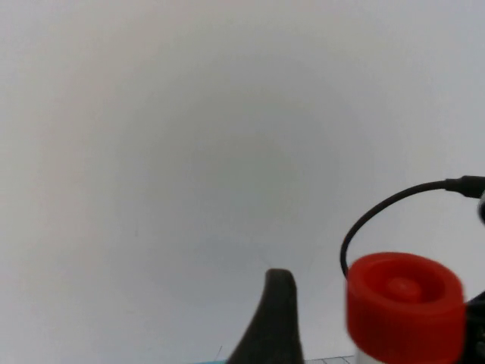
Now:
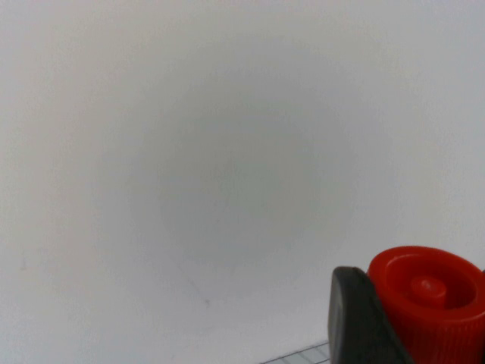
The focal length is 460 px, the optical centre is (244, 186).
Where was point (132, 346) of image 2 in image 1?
[209, 319]
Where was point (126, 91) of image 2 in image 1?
[213, 96]
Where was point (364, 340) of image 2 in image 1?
on the gripper
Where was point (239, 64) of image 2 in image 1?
[309, 74]
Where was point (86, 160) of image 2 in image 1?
[179, 151]
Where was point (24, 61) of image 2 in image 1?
[138, 70]
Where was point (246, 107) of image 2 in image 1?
[314, 112]
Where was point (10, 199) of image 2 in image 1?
[121, 178]
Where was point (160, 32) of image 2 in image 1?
[243, 48]
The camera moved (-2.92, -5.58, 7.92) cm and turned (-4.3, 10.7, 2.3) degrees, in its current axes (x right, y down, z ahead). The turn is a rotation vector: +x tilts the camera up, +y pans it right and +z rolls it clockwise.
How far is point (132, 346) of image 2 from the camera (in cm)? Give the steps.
Match in image 1: (209, 319)
Lens distortion: small
Without the rotation = (209, 319) rotated by (4.3, -10.7, -2.3) degrees = (127, 289)
Disparity in y = 289 - 346 = -57 px
Pixels from centre = 289 - 186 = 103 px
Depth = (focal length × move down - pixels from centre × move ahead) / disparity = (460 × (-5.58) - 103 × 7.92) / (-57) = (-2566.8 - 815.76) / (-57) = -3382.56 / (-57) = 59.3 cm
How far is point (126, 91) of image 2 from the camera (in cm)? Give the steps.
Match in image 1: (213, 96)
Lens distortion: small
Without the rotation = (213, 96) rotated by (4.3, -10.7, -2.3) degrees = (119, 59)
Disparity in y = 59 - 91 = -32 px
Pixels from centre = 59 - 186 = -127 px
Depth = (focal length × move down - pixels from centre × move ahead) / disparity = (460 × (-5.58) - (-127) × 7.92) / (-32) = (-2566.8 - (-1005.84)) / (-32) = -1560.96 / (-32) = 48.8 cm
